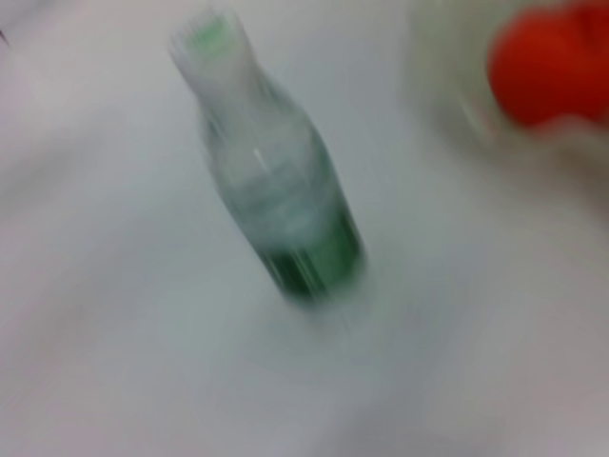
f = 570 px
Check the photo: how much farther is pixel 306,28 than pixel 562,157? Answer in a sentence. Answer: Depth difference is 165 mm.
How far from pixel 77,364 is pixel 408,442? Tell me briefly. Answer: Around 230 mm, point to point.
What's the z-distance of pixel 487,99 from the camera? Tell me briefly. Answer: 400 mm, roughly.
Could you estimate how far pixel 98,393 is from the camera? Tell me briefly. Answer: Close to 375 mm.
